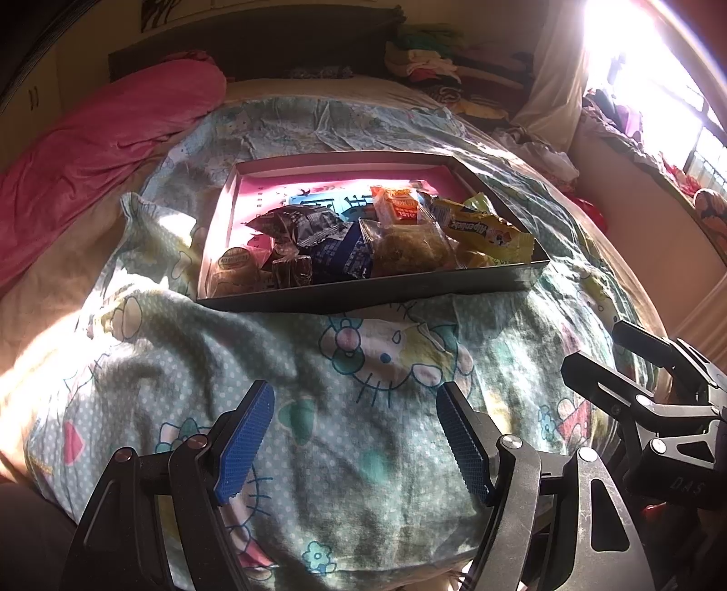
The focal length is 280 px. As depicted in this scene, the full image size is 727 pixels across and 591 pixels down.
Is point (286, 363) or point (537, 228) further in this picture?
point (537, 228)

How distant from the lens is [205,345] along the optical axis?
161 mm

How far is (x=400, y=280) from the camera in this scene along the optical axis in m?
0.19

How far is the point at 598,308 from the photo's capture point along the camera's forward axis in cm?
24.9

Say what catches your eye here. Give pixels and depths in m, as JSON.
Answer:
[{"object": "shallow rectangular snack box", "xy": [373, 291], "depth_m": 0.195}]

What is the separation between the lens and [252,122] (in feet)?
1.59

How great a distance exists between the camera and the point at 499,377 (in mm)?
190

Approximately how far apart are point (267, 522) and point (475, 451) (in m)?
0.13

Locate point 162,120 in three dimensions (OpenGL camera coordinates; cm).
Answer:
(-48.8, 47.9, -45.1)

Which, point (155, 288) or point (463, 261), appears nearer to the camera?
point (155, 288)

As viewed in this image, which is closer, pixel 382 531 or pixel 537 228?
pixel 382 531

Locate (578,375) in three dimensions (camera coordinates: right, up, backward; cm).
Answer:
(10.6, -3.1, -10.2)

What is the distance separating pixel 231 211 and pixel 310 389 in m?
0.21

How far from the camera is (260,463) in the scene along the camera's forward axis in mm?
139

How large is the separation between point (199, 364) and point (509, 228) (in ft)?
0.76

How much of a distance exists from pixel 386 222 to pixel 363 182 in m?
0.11

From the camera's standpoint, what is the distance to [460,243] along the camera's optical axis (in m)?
0.22

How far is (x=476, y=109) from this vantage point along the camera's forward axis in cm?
124.4
